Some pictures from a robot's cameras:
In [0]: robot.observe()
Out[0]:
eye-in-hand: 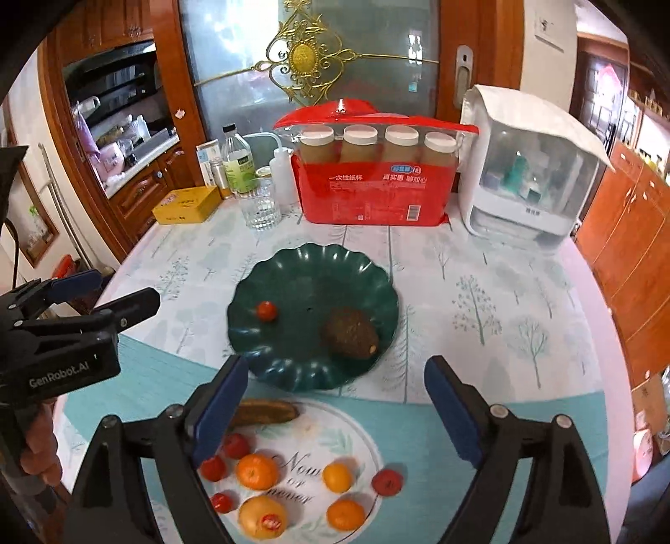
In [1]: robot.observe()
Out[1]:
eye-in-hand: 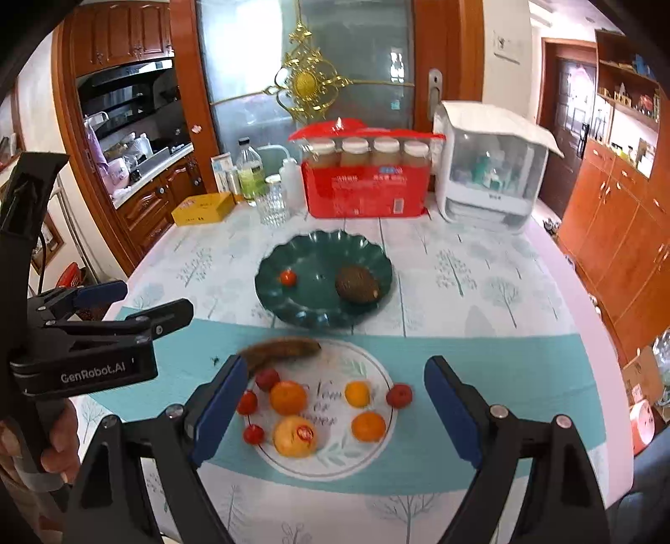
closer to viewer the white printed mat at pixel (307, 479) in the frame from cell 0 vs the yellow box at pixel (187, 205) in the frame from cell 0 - The white printed mat.
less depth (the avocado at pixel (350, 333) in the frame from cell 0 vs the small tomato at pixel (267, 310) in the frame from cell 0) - The avocado.
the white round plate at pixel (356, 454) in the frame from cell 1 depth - 26 centimeters.
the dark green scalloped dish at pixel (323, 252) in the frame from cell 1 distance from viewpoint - 51 centimeters.
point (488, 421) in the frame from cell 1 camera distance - 7 centimeters.
